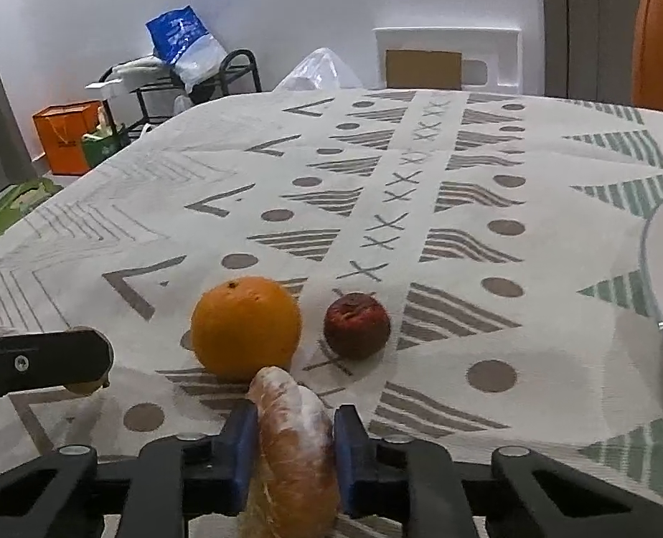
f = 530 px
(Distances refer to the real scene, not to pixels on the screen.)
Please determine how far apart point x=655, y=145 and point x=494, y=426 are. No need to be exact. Spell it out.
Answer:
Twenty-seven centimetres
distance from camera to point x=479, y=355? No need to be exact. Spell it out.
Answer:
Twenty centimetres
So how far away from us is point x=49, y=257 in this picture? No need to be exact. Spell it out.
Answer:
Thirty-one centimetres
Distance, point x=646, y=263 to point x=344, y=37? No need to be exact. Spell it out.
Answer:
One hundred sixty-eight centimetres
Determine whether point x=646, y=263 is positioned at a distance of less than 40 centimetres from the camera. Answer yes or no.
Answer:
Yes
From the camera's point of view, is point x=494, y=426 or point x=313, y=311 farther away?
Answer:
Point x=313, y=311
How far is point x=344, y=37 from where the picture was taken? No need to be exact. Spell it out.
Answer:
One hundred sixty-six centimetres
Tell me if point x=655, y=145 is nearer to the camera than 13 centimetres. Answer yes or no.
Answer:
No
